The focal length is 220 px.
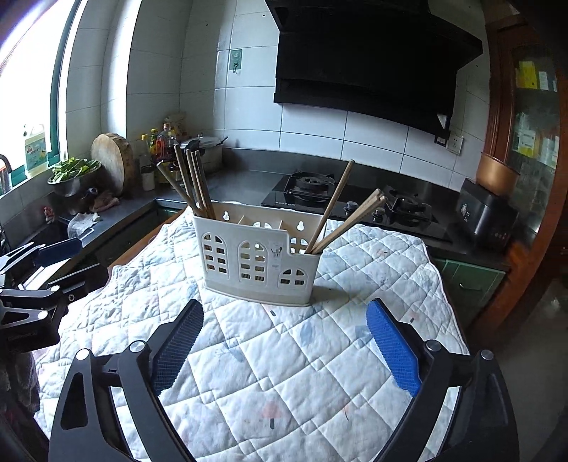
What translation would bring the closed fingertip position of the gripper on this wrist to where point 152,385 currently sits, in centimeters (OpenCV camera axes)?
(-4.6, 1.3, -7.6)

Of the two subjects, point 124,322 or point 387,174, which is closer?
point 124,322

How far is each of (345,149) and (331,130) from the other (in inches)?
4.73

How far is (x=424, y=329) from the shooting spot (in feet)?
1.019

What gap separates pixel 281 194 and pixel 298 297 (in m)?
0.568

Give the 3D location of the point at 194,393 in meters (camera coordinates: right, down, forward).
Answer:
(-0.112, 0.189, 0.209)

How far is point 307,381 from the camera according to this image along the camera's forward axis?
24.2 centimetres

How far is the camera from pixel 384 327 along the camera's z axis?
0.092 metres

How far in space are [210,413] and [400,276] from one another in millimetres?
449

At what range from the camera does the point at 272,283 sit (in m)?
0.335

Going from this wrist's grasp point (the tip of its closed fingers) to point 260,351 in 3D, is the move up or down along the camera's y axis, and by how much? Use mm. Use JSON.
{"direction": "down", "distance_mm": 116}

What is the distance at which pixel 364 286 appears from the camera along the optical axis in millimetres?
407

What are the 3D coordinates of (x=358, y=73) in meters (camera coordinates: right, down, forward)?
(0.337, -0.755, 0.723)

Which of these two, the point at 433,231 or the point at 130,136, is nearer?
the point at 433,231

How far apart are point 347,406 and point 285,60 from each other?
1.183 meters

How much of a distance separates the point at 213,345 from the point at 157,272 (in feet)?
0.691

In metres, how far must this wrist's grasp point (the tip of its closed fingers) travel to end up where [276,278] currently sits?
0.201

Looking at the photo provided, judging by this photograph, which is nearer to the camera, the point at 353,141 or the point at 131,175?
the point at 131,175

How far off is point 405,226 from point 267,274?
62.6cm

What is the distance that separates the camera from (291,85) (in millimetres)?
844

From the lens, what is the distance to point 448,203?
0.963 metres

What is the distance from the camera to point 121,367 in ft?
0.169

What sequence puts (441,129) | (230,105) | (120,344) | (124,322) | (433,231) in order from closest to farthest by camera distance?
(120,344)
(124,322)
(433,231)
(441,129)
(230,105)

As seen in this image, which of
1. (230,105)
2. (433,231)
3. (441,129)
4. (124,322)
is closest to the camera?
(124,322)

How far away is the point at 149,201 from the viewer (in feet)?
2.435

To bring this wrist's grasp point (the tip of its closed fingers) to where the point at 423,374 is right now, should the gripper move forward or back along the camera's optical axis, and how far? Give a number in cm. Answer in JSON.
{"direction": "back", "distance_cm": 7.2}

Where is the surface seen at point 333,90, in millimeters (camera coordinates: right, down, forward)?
(232, -700, 818)
